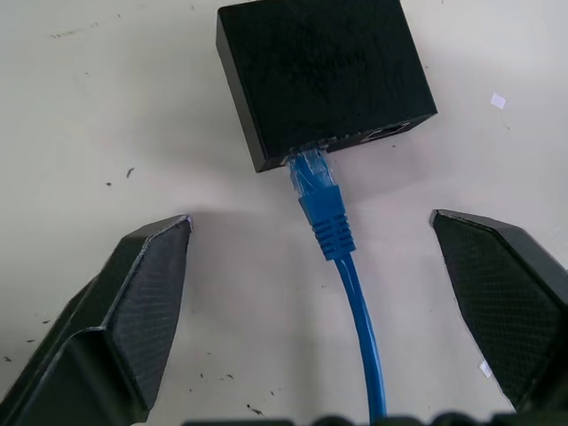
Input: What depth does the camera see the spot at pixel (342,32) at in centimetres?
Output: 9.7
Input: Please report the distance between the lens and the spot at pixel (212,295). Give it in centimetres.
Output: 10.3
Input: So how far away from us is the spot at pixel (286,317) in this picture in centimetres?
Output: 10.6
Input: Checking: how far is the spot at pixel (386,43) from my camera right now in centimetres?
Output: 9.9
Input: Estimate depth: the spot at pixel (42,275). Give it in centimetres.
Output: 9.6
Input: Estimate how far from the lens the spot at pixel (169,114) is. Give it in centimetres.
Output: 10.6
